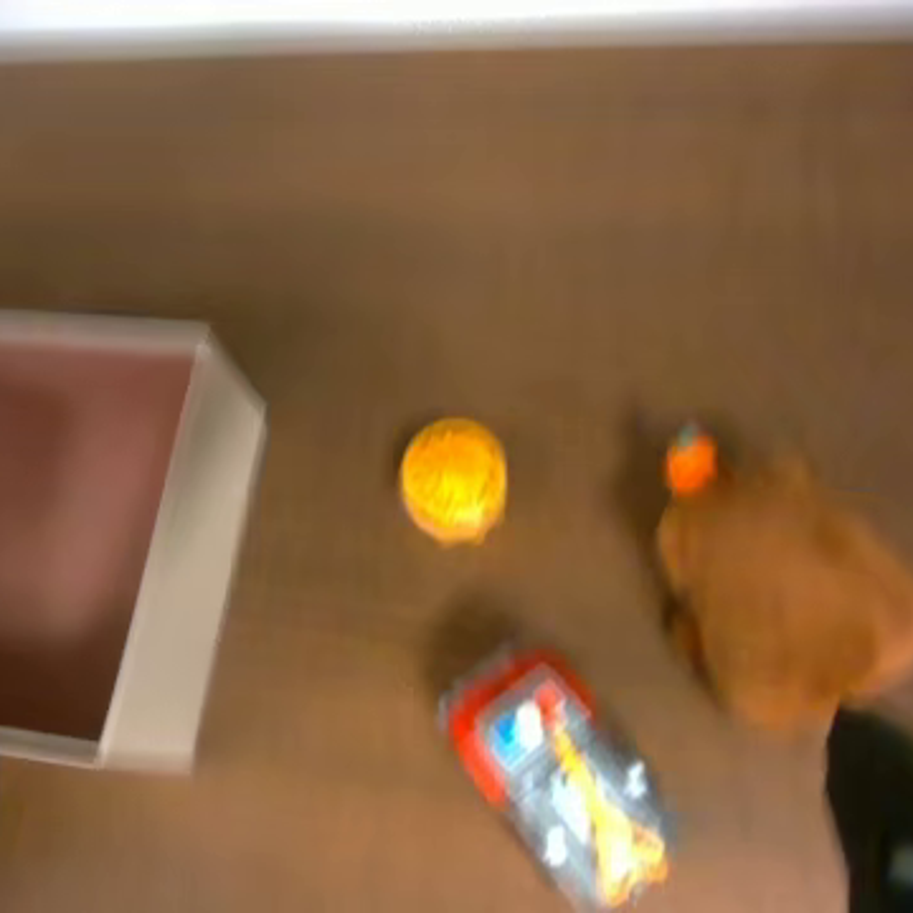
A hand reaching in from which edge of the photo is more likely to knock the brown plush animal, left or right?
right
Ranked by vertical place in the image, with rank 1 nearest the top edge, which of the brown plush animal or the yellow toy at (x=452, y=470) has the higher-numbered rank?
the brown plush animal
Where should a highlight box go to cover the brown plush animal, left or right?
right
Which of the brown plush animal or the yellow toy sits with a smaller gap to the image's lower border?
the brown plush animal
